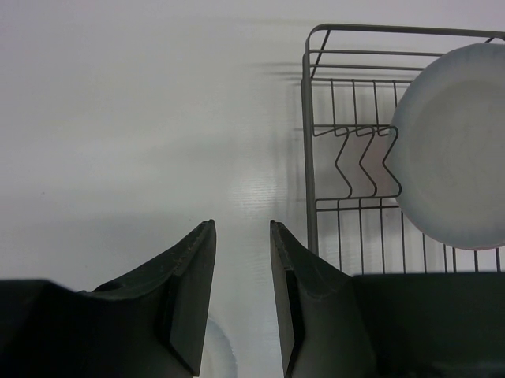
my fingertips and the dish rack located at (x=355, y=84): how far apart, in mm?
It's 355 mm.

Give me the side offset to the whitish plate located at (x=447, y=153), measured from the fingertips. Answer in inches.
It's 8.2 in to the right.

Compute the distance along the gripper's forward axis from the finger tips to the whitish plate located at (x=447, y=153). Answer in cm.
The whitish plate located at (x=447, y=153) is 15.1 cm ahead.

